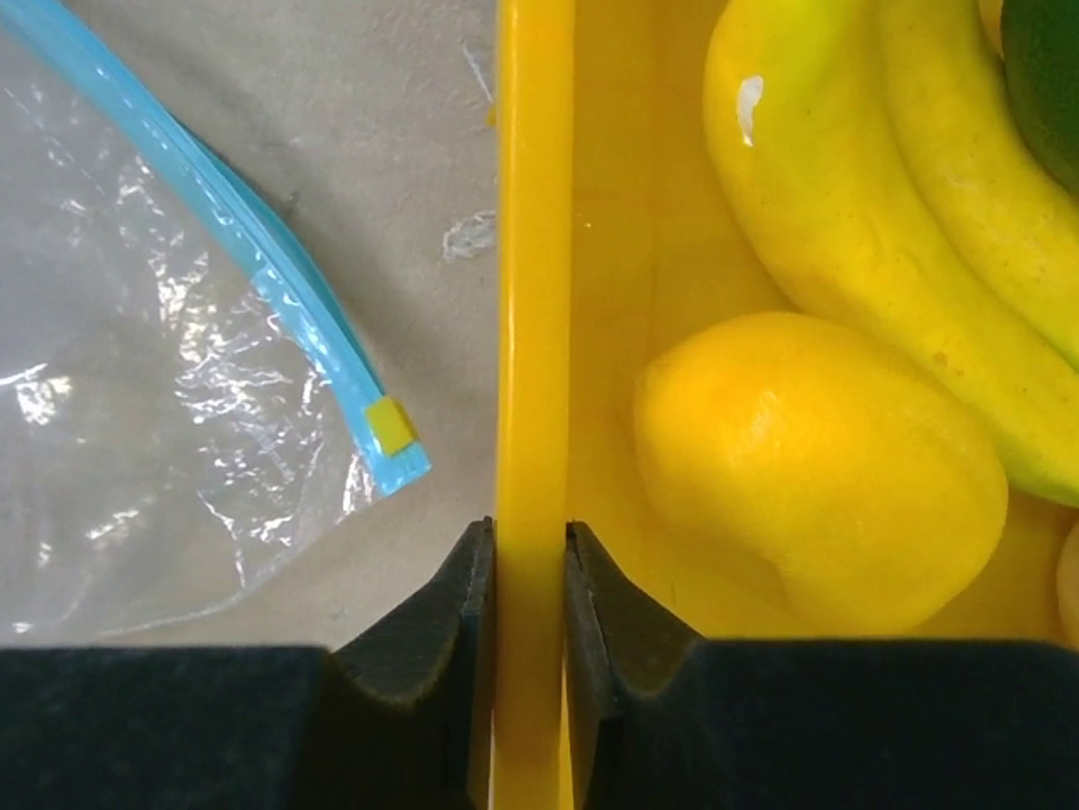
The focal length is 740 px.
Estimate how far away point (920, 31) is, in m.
0.156
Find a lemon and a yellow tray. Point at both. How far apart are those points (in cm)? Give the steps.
Lemon: pixel (817, 459), depth: about 14.8 cm
Yellow tray: pixel (628, 261), depth: about 19.4 cm
Gap across the image: about 5.9 cm
Depth gap = 19.4 - 14.8 = 4.6 cm
Total distance = sqrt(gap across the image^2 + depth gap^2) = sqrt(5.9^2 + 4.6^2) = 7.5 cm
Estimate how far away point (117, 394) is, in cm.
24.9
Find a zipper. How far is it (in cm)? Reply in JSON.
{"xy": [244, 225], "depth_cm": 19.6}
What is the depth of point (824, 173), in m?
0.155
